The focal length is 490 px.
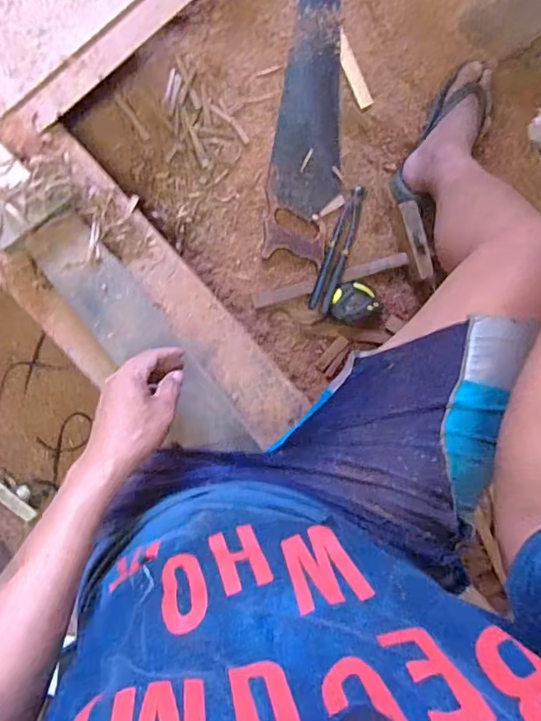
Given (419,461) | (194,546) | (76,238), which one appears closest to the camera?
(194,546)

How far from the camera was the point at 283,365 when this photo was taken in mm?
875

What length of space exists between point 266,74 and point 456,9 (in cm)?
38.4

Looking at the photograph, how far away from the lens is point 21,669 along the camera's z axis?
37.4cm

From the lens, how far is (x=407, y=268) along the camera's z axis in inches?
33.93

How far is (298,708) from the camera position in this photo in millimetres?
264

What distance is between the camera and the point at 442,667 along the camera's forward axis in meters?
0.273

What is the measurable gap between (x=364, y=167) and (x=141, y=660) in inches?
30.26

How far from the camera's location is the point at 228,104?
2.576ft

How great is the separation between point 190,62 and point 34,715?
32.74 inches

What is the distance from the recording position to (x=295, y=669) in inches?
11.39

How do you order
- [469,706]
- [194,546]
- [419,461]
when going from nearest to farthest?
[469,706] → [194,546] → [419,461]

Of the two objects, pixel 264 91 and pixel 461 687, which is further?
pixel 264 91

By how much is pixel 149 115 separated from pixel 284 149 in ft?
0.721

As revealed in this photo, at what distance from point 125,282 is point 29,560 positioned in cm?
36.0

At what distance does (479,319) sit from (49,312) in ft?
1.769

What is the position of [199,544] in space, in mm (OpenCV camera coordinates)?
(-61, 157, 417)

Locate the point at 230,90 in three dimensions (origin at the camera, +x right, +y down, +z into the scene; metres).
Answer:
(-0.065, -0.432, 0.781)

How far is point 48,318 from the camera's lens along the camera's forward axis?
66.6 cm

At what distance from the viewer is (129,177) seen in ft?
2.504

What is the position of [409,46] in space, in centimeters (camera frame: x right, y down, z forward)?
(24.0, -54.3, 84.3)

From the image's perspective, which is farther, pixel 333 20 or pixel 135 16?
pixel 333 20

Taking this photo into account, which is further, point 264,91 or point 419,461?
point 264,91
